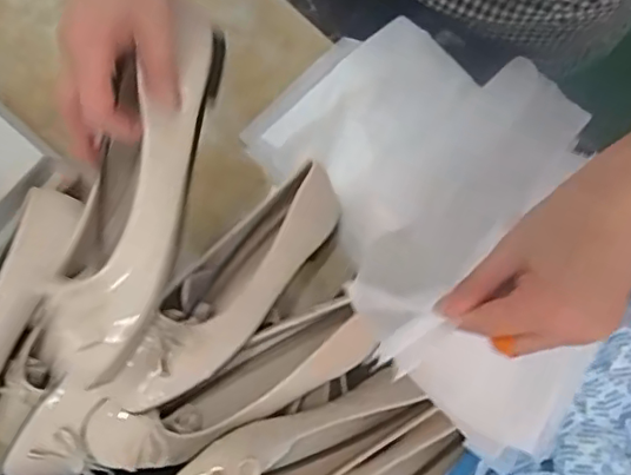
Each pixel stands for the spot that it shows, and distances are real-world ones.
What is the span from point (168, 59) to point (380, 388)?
0.326 meters

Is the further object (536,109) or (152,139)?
(536,109)

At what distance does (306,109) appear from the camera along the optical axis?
636 millimetres

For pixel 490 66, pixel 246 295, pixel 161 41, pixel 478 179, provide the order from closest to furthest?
pixel 161 41
pixel 246 295
pixel 478 179
pixel 490 66

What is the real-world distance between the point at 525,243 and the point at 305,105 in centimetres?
33.0

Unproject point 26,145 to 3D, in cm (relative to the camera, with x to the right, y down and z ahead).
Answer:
(-24.9, -8.0, 57.1)

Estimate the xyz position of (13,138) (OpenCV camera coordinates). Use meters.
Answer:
(-0.260, -0.086, 0.570)

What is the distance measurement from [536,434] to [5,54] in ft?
2.002

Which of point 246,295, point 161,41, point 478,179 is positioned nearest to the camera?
point 161,41

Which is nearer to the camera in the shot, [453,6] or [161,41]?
[161,41]

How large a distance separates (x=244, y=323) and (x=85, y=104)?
0.221 metres

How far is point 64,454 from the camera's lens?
1.810ft

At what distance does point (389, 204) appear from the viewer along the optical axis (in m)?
0.604

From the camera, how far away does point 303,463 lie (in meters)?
0.546

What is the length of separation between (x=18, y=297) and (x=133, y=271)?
0.225 m

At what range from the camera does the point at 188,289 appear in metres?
0.538

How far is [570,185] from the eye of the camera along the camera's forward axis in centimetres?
36.3

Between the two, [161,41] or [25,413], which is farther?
[25,413]

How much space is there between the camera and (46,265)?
1.925 feet

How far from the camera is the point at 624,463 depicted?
0.553m

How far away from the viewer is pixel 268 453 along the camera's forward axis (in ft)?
1.673

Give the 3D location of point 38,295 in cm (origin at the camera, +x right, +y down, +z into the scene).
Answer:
(-24.3, 5.0, 58.9)

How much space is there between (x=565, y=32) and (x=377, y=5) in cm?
19.5
